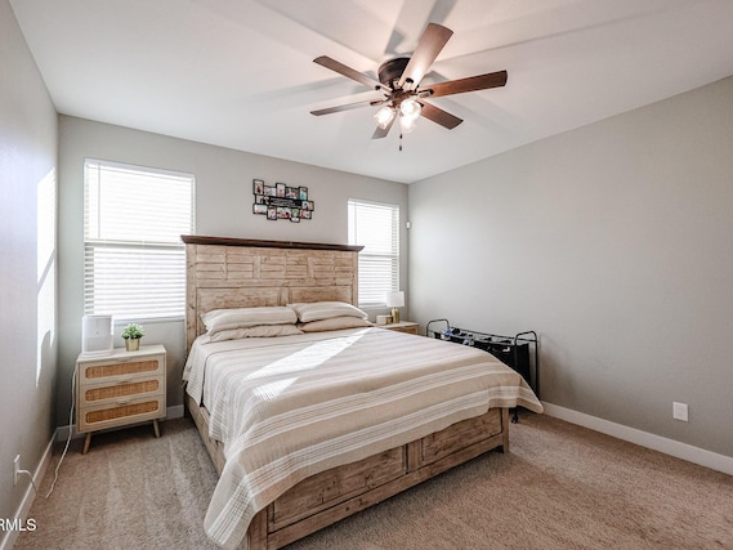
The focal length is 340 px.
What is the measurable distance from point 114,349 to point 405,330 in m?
3.22

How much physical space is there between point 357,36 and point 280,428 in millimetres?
2181

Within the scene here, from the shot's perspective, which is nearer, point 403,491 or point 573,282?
point 403,491

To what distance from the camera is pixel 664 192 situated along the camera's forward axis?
2.78 m

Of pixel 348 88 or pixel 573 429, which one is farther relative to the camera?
pixel 573 429

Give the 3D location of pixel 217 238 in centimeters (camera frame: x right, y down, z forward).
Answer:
(-156, -38, 343)

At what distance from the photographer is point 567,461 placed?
255cm

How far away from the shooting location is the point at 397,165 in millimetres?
4325

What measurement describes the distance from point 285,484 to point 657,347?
9.95ft

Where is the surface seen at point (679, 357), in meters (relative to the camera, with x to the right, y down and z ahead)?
(2.43, 0.64, 2.69)

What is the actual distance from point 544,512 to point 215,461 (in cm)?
205

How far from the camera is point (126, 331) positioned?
2863 millimetres

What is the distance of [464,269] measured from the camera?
4340 mm

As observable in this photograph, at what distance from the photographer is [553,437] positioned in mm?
2951

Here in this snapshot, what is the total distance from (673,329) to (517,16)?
8.48ft

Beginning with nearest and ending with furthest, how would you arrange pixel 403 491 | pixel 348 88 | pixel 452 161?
1. pixel 403 491
2. pixel 348 88
3. pixel 452 161

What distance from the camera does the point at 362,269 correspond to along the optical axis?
481cm

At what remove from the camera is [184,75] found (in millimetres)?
2321

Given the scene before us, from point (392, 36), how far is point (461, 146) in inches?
77.4

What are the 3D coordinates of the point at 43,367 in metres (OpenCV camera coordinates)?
(-2.33, 0.67, 2.33)

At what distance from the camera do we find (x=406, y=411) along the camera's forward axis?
1.98 metres

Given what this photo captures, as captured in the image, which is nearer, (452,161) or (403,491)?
(403,491)

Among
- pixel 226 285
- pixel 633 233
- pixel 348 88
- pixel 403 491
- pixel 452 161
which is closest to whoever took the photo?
pixel 403 491
